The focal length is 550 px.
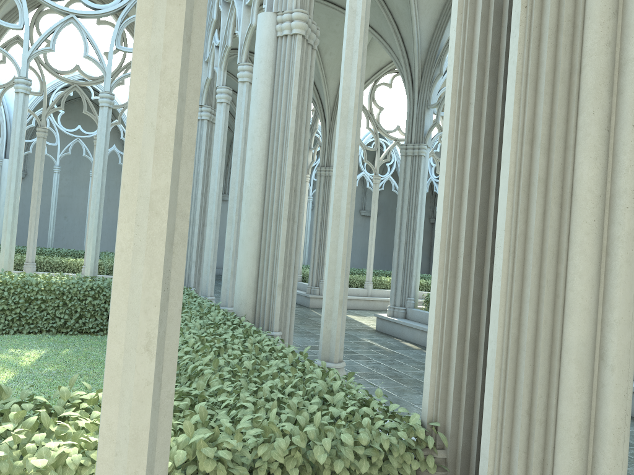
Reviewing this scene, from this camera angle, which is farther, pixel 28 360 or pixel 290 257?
pixel 28 360

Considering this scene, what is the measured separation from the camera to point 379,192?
31.3 meters

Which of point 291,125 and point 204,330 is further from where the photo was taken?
point 291,125

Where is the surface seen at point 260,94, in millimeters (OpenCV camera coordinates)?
(-583, -1476, 5653)

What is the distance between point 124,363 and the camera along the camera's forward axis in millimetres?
1562

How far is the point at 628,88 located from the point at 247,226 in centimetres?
408

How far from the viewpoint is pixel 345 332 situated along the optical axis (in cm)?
1134

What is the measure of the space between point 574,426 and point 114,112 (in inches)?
1008

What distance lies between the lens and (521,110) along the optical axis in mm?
2142

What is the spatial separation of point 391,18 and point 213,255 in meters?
6.64

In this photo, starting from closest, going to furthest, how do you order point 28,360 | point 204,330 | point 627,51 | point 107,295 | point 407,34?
point 627,51
point 204,330
point 28,360
point 107,295
point 407,34

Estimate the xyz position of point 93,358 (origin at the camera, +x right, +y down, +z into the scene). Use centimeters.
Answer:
(-277, 150, 682)

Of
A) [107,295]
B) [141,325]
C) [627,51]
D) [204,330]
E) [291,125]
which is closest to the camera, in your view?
[141,325]

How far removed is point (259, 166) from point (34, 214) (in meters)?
9.67

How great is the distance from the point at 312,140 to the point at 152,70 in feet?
53.3

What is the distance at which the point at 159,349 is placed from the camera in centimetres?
158

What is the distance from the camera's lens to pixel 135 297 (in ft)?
5.10

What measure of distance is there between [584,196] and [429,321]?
2.85 feet

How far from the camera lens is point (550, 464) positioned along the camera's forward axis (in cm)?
206

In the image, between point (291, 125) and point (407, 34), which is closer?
point (291, 125)

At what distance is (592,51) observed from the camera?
6.79 feet

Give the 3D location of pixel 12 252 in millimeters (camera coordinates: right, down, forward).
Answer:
(-4945, 236, 8922)

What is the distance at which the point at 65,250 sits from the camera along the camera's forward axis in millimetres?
20202
